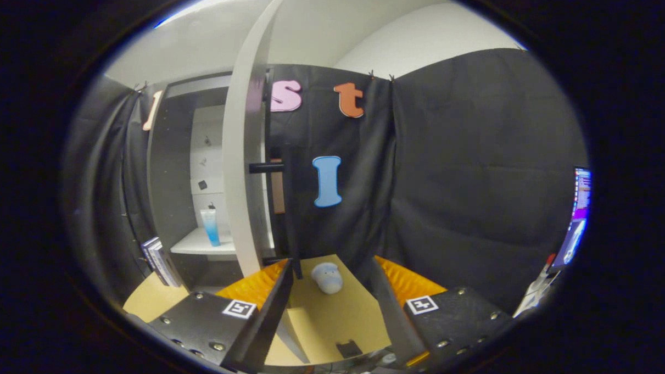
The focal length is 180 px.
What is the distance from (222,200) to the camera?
0.649 m

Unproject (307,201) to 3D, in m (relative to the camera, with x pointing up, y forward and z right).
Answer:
(-0.086, 0.935, -0.132)

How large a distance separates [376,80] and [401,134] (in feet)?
1.523

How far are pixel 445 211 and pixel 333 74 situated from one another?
1.067 meters

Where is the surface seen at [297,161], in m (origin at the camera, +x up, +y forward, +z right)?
(0.145, 0.880, -0.175)

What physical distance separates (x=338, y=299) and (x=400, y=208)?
0.683 metres

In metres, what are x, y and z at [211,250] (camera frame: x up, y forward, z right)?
(-0.210, 0.406, -0.354)

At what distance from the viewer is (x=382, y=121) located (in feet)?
3.264

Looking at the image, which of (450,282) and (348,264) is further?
(348,264)

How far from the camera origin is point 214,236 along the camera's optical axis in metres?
0.441

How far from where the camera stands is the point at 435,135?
0.764 meters

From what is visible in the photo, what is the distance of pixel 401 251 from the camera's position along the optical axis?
100.8 centimetres

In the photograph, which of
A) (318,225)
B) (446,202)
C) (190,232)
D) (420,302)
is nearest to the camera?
(420,302)

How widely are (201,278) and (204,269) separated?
74mm

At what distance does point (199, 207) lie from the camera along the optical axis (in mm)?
608

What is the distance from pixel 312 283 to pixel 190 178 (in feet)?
2.490

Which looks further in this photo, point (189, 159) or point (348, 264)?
point (348, 264)

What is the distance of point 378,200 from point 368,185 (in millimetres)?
142

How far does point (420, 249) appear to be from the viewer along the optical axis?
87.1 centimetres

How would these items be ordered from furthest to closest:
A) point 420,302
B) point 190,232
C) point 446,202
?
point 446,202
point 190,232
point 420,302

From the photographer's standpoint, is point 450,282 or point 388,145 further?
point 388,145

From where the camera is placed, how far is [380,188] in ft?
3.491

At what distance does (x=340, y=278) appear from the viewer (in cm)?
65.3
